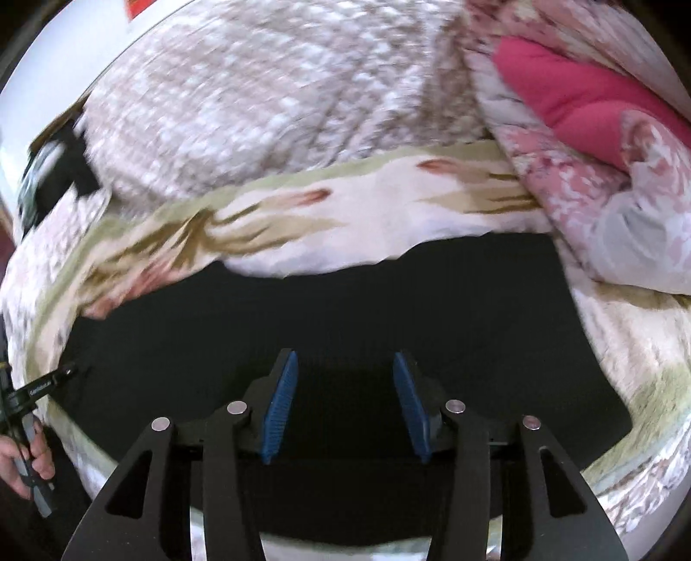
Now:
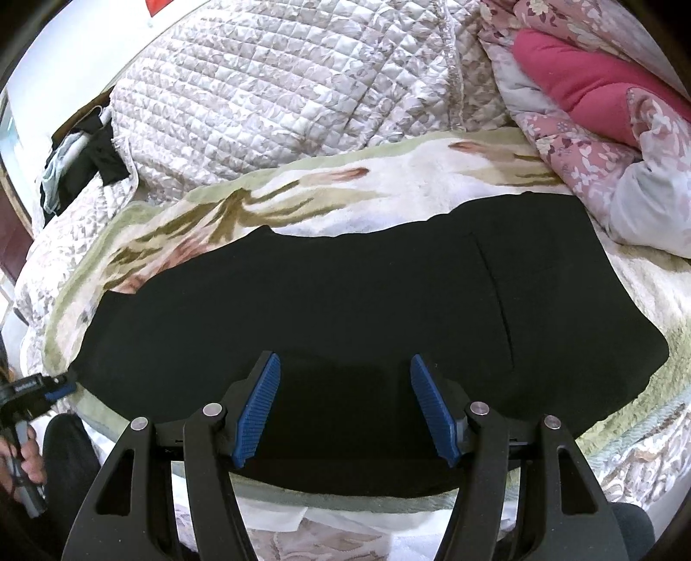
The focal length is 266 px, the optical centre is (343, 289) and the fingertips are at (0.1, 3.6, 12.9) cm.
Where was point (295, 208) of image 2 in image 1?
[253, 236]
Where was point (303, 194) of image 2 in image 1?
[261, 221]
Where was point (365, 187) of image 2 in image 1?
[324, 214]
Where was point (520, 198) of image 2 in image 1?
[482, 238]
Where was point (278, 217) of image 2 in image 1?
[236, 245]
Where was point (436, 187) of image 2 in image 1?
[397, 218]
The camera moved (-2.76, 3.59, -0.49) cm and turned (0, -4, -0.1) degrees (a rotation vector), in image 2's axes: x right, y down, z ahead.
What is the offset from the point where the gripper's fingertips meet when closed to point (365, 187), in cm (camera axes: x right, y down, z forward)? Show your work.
Same point in image 1: (324, 214)
Lens distortion: too large to triangulate
Estimated depth ≈ 29.5 cm
Right of the camera ≈ 2.6 cm
Down from the camera ≈ -11.9 cm
Offset = (right, down, depth) − fingertips = (2.6, -11.9, 29.5) − (0.1, 3.6, 12.9) = (2.5, -15.5, 16.6) cm
Would closing now pinch that exact spot? no
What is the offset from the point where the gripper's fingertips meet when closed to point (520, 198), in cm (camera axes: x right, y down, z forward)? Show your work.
Same point in image 1: (482, 238)
Lens distortion: too large to triangulate
Estimated depth ≈ 15.4 cm
Right of the camera ≈ 12.9 cm
Down from the camera ≈ -6.6 cm
Offset = (right, down, depth) − fingertips = (12.9, -6.6, 15.4) − (0.1, 3.6, 12.9) = (12.8, -10.2, 2.5) cm
Would closing now pinch that exact spot? no
